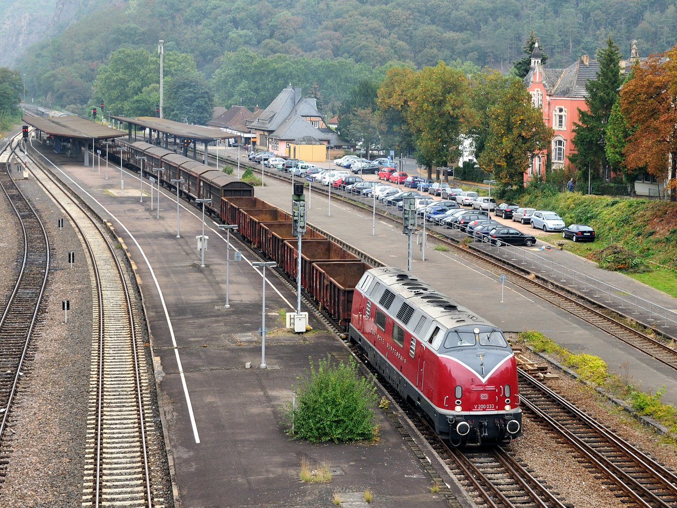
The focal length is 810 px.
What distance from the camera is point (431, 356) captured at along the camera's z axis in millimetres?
22541

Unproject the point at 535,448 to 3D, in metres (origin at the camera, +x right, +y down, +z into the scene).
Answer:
(5.60, 5.51, 23.00)

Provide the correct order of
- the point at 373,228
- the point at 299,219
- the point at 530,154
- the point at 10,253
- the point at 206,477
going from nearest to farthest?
1. the point at 206,477
2. the point at 299,219
3. the point at 10,253
4. the point at 373,228
5. the point at 530,154

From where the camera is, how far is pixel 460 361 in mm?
21633

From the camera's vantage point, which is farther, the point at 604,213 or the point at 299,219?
the point at 604,213

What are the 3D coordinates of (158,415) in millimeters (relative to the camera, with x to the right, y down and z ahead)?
(-5595, 5010, 25216)

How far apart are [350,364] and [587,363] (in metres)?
8.97

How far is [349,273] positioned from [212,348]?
8.72 m

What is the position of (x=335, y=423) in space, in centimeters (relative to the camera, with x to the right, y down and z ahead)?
(-9, 476, 2280)

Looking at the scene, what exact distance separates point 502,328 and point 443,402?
593 inches

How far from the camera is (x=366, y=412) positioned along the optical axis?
23.2 meters

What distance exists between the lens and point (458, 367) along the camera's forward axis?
70.8 ft

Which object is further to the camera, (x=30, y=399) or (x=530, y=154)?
(x=530, y=154)

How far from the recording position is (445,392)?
21.7 metres

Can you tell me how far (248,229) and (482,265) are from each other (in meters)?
15.6

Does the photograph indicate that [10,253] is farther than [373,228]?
No

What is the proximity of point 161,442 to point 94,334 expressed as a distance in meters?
12.8

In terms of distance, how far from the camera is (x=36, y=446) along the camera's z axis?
2266cm

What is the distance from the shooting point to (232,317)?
36574 mm

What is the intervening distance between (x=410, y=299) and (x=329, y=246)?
60.5ft

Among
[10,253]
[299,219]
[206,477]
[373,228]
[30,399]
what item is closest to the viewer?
[206,477]

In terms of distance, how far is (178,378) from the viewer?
91.4 ft

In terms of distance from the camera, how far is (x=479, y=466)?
2146 centimetres
